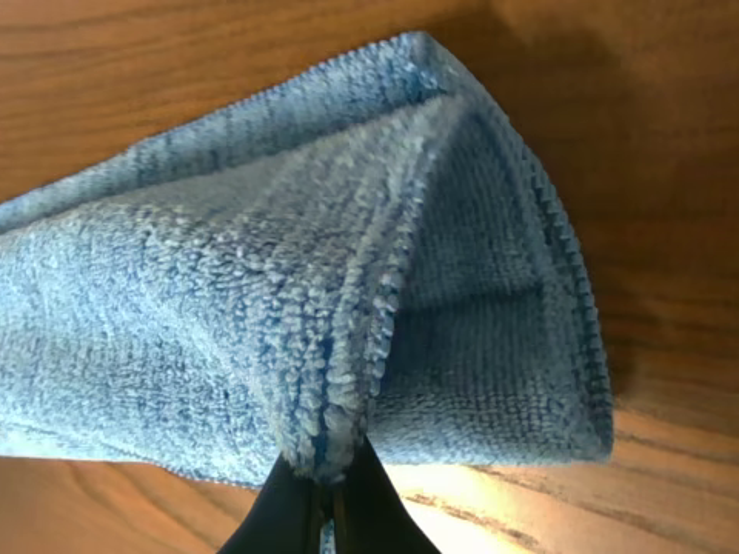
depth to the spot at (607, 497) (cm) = 12
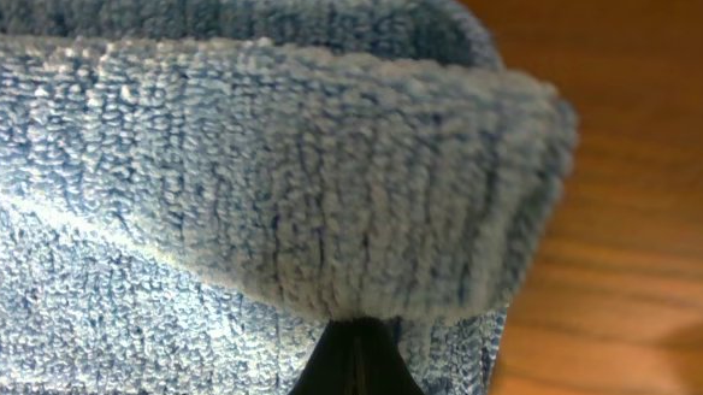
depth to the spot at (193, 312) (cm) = 10
